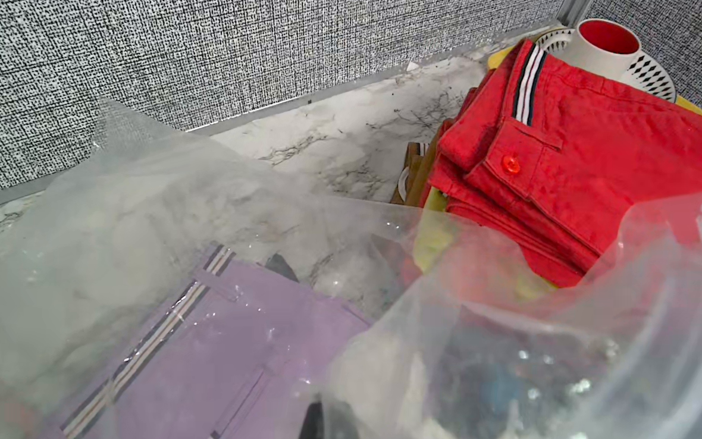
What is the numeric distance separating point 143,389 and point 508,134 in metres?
0.342

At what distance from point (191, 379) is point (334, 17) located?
0.457 metres

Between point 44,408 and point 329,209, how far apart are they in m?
0.316

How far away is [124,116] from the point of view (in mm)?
468

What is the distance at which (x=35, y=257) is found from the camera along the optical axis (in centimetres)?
38.6

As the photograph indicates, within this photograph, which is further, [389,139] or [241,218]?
[389,139]

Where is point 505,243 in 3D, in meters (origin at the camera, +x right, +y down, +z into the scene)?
(0.117, 0.016, 0.319)

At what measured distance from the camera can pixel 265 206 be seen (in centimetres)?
45.4

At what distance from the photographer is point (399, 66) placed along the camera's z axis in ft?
2.141

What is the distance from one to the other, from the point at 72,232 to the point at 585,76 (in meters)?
0.565

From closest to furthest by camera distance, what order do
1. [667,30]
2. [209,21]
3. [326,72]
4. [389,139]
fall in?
[209,21]
[389,139]
[326,72]
[667,30]

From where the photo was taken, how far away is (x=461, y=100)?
0.605m

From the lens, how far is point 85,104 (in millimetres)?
436

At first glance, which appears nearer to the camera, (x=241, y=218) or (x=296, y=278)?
(x=296, y=278)

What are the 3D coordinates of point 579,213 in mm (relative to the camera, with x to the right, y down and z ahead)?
(163, -6, 304)

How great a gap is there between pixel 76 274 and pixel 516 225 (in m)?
0.412

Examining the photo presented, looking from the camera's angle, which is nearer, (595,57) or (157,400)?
(157,400)

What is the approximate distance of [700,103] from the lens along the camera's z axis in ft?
2.227

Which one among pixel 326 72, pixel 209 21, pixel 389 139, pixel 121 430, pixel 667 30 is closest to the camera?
pixel 121 430

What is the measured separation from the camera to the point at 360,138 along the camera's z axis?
0.532 m

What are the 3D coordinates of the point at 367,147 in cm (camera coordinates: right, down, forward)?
(2.1, -9.0, 52.5)

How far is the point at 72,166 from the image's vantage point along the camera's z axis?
0.469 meters

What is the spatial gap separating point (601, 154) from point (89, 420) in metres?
0.458
